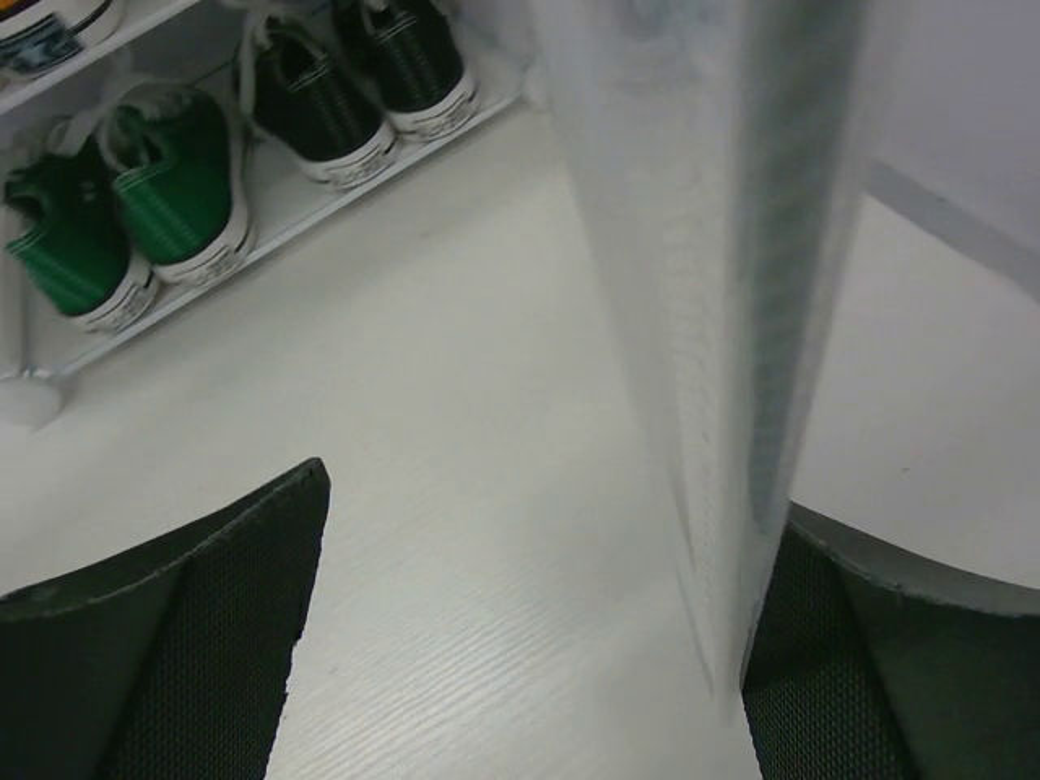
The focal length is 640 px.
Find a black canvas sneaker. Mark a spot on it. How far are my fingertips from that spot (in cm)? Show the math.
Where the fingertips would meet: pixel (508, 480), depth ≈ 14.9 cm
Black canvas sneaker: pixel (398, 41), depth ≈ 37.7 cm
Ahead = object depth − fingertip depth = 37.7 − 14.9 = 22.8 cm
Right of the fingertips ≈ -6.9 cm
Down from the fingertips ≈ -23.0 cm
Total distance = √(ahead² + right² + down²) = √(22.8² + (-6.9)² + (-23.0)²) = 33.1 cm
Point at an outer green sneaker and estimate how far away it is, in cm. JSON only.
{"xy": [171, 145], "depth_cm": 37.7}
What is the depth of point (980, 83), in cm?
26.6
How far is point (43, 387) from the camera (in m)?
0.402
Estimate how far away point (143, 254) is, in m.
0.398
